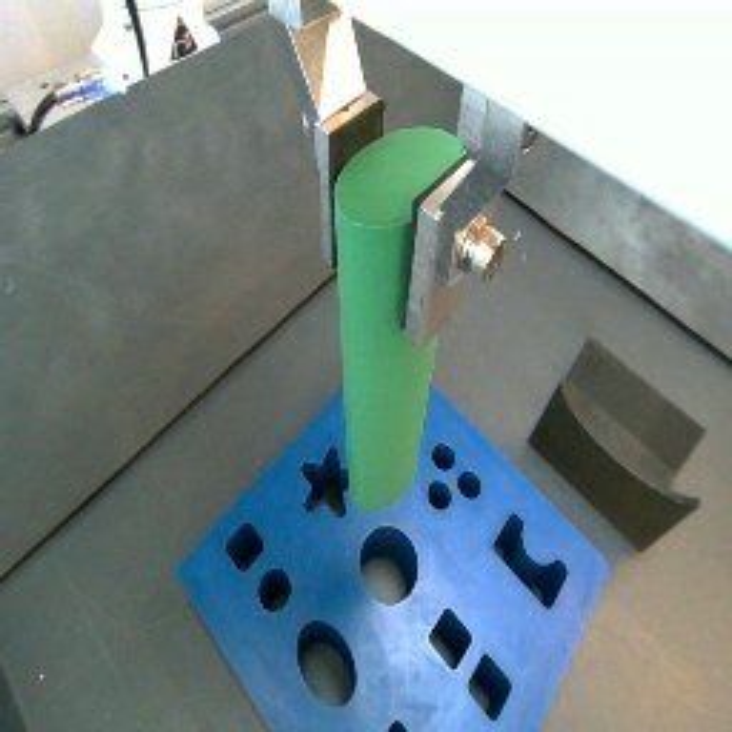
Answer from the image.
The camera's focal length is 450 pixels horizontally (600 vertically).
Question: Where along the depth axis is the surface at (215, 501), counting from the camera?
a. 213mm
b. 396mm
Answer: b.

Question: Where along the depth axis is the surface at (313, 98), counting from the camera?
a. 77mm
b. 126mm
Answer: b.

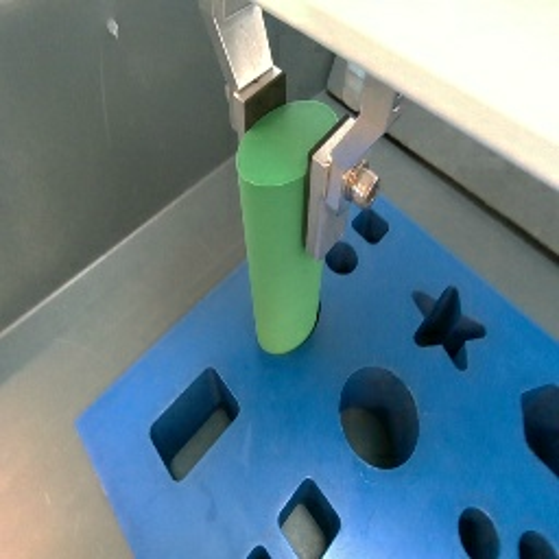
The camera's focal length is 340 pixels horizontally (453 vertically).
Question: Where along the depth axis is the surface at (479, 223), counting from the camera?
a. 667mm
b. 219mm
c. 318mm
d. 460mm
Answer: c.

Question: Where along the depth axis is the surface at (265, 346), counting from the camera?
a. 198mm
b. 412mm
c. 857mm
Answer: a.

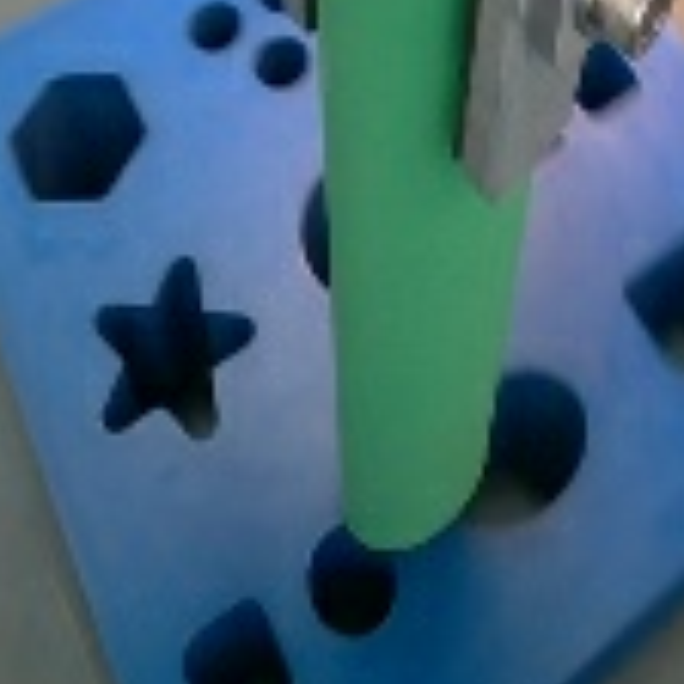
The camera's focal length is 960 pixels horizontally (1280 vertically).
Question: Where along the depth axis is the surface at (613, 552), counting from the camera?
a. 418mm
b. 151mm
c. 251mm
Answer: c.

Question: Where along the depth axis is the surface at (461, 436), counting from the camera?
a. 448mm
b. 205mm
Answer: b.

